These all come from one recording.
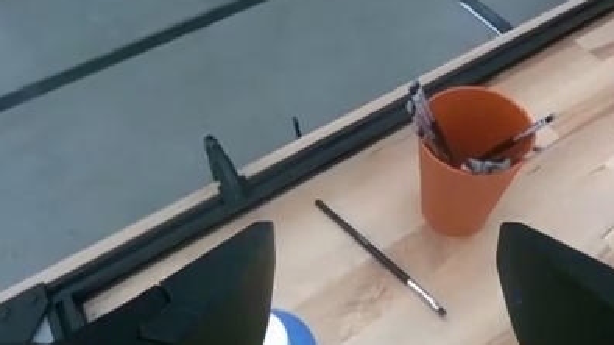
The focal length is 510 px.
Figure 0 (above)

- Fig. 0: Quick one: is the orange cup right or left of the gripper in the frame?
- Right.
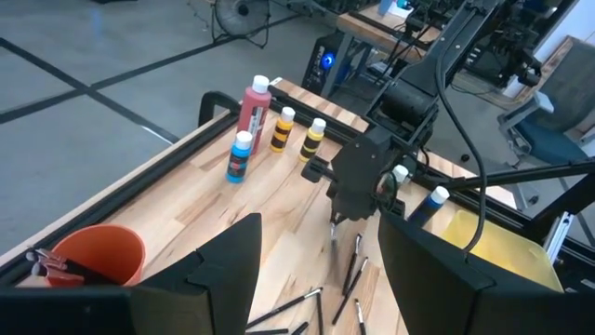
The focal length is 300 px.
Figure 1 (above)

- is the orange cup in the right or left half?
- Left.
